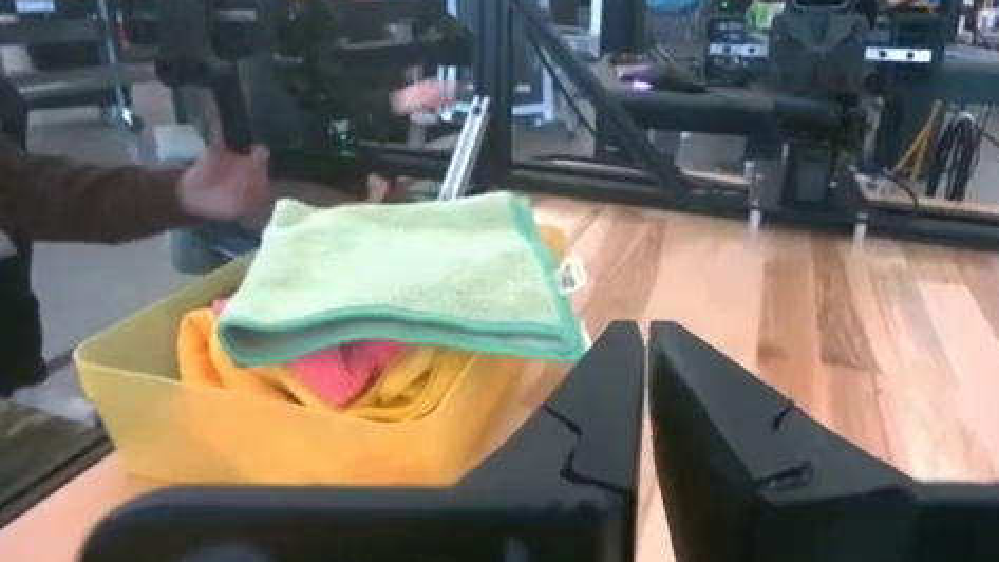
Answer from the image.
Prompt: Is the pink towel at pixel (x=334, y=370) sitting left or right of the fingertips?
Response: Left!

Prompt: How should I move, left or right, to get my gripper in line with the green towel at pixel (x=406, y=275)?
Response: Looks like left.

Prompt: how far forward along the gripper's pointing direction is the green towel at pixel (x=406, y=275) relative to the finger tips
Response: It's 23.6cm.

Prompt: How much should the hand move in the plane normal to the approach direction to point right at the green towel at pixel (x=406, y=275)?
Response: Shift 10.3cm left and 9.6cm down.

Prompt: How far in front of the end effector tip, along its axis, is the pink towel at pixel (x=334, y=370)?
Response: Around 18.7cm to go.

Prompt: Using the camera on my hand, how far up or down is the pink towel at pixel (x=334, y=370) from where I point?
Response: Target offset 12.3cm down.

